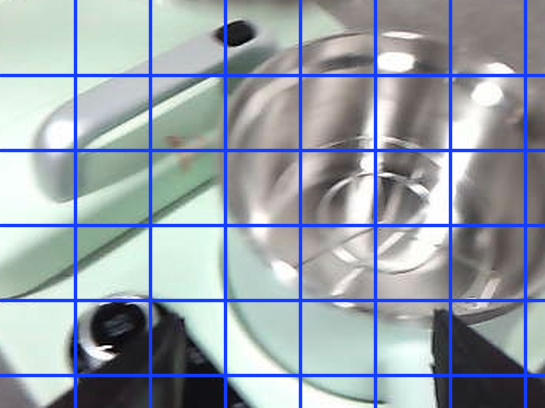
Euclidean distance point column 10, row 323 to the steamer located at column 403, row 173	0.204 metres
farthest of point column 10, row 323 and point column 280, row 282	point column 10, row 323
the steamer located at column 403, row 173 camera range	0.352 metres
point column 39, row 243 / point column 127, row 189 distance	0.048 metres
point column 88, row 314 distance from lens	0.316 metres
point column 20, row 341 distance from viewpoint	0.329 metres
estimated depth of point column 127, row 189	0.343 metres
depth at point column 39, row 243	0.326 metres
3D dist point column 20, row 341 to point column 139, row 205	0.083 metres
